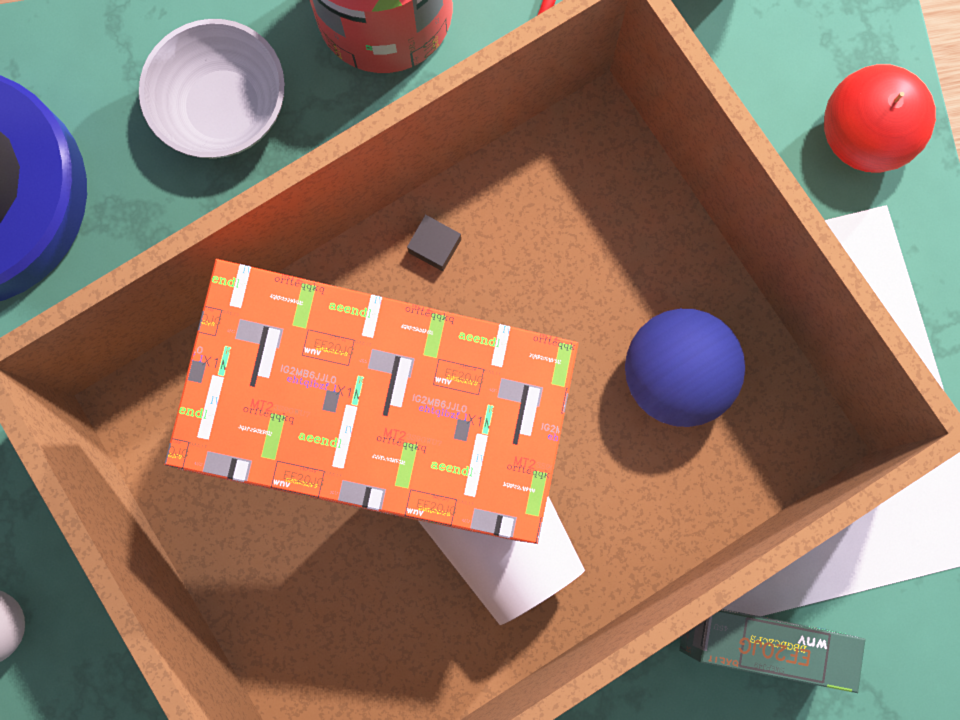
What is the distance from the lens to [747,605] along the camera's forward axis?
677 millimetres

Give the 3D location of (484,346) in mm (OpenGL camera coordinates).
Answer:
(2, 6, -556)

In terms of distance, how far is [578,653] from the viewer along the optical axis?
0.628 meters

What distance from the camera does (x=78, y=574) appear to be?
2.237 feet

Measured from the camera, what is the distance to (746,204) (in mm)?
643

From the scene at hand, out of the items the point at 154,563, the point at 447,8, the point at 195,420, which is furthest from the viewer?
the point at 447,8

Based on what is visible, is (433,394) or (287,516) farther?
(287,516)

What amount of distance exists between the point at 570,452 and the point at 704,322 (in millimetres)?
113

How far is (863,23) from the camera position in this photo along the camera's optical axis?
0.732 meters

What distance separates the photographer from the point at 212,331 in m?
0.540

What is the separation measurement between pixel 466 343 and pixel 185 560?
9.47 inches

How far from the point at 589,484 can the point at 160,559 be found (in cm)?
24.9

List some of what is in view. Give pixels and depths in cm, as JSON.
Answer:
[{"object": "bowl", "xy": [211, 88], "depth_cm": 72.4}, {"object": "box", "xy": [777, 649], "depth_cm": 60.5}]

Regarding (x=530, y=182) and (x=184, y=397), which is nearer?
(x=184, y=397)

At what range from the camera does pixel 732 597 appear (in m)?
0.560

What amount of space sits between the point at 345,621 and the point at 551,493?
14.0 cm

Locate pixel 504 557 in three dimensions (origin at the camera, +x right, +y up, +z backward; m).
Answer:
(0.013, -0.103, -0.611)

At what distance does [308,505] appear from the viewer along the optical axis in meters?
0.684
